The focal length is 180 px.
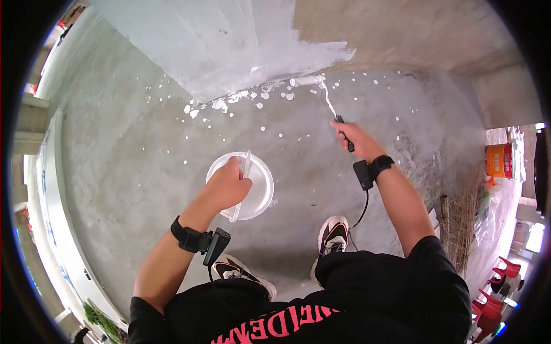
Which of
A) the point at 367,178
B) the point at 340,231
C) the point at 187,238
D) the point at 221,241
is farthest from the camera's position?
the point at 340,231

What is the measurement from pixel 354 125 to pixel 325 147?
16.2 cm

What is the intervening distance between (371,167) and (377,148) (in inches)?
2.10

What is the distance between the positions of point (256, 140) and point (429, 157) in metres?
0.793

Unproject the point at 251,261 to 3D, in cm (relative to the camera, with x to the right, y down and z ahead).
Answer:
(-10.6, 32.5, 59.3)

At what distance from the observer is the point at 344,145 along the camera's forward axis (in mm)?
451

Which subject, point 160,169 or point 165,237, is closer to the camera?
point 165,237

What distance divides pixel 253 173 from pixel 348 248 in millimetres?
455

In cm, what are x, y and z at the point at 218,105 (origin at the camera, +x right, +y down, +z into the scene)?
(-21.5, -24.1, 55.8)

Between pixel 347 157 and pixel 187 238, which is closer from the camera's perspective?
pixel 187 238

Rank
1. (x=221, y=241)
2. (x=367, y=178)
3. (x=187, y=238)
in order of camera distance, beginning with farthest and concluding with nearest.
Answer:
(x=367, y=178) → (x=221, y=241) → (x=187, y=238)

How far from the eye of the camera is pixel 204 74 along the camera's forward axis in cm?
37.0

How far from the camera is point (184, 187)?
1.838 feet

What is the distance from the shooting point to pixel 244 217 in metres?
0.454

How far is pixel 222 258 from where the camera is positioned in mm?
551

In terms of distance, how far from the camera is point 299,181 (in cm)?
58.7

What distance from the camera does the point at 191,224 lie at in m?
0.233

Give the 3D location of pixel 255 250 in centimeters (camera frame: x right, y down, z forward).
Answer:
(-8.6, 27.6, 58.8)

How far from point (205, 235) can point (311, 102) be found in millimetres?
528

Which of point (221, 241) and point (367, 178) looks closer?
point (221, 241)

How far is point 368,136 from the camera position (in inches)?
16.13

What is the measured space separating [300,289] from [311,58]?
0.857 m

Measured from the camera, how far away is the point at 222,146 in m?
0.568
